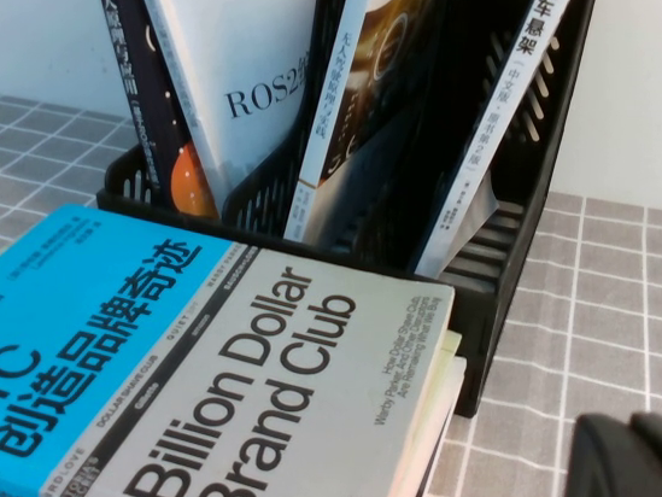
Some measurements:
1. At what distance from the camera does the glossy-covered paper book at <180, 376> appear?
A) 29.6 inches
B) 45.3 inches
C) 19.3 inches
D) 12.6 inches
D) 12.6 inches
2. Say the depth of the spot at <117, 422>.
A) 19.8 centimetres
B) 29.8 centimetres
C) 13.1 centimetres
B) 29.8 centimetres
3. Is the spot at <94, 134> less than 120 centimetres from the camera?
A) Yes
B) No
A) Yes
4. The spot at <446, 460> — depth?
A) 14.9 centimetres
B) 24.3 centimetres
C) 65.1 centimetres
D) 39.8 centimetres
D) 39.8 centimetres
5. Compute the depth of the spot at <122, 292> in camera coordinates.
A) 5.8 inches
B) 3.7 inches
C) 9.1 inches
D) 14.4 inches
D) 14.4 inches
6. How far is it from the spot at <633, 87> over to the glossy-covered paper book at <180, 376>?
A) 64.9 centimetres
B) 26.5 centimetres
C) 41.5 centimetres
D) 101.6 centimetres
C) 41.5 centimetres
